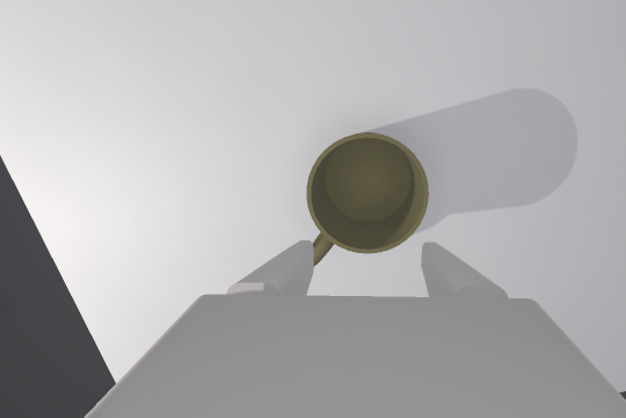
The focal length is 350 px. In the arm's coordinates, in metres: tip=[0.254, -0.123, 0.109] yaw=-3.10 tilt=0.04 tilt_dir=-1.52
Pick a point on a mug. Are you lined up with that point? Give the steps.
Mug: pixel (365, 194)
Spot straight below the gripper: (368, 199)
Error right in the picture ≈ -0.002 m
Error up in the picture ≈ 0.004 m
Picture right, in the arm's axes = (cos(yaw), sin(yaw)) = (cos(-3.10), sin(-3.10)) = (-0.999, -0.042)
Picture up, in the arm's axes = (-sin(yaw), cos(yaw)) = (0.042, -0.999)
Move = error right × picture right + error up × picture up = -0.002 × (-0.999, -0.042) + 0.004 × (0.042, -0.999) = (0.002, -0.004) m
Target = tip + move = (0.254, -0.123) + (0.002, -0.004) = (0.256, -0.127) m
Length of the move = √(0.002² + (-0.004)²) = 0.004 m
Lined up (within 0.02 m)? 0.004 < 0.02, so yes
